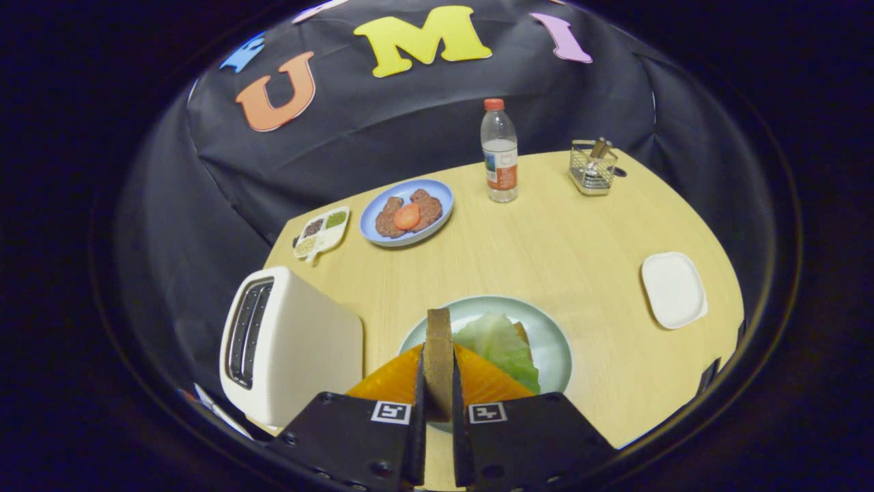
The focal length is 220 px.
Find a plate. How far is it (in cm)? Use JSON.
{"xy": [401, 190], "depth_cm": 51.7}
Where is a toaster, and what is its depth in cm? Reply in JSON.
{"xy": [292, 337], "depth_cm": 14.6}
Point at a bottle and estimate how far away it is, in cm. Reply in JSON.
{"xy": [496, 128], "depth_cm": 30.2}
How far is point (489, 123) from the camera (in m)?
0.299
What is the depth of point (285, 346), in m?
0.132
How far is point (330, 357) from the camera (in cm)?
18.7
